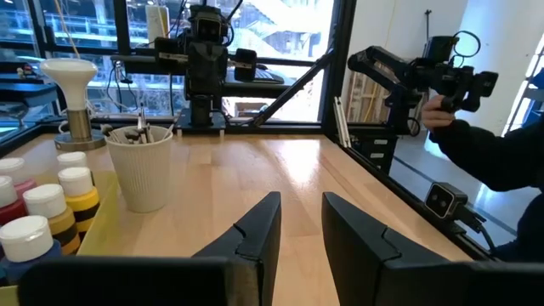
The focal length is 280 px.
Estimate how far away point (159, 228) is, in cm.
36.4
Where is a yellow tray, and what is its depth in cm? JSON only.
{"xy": [99, 243], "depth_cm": 28.6}
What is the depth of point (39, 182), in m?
0.32
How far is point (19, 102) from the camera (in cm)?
232.7
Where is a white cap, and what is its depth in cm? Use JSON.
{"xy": [44, 196], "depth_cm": 23.5}
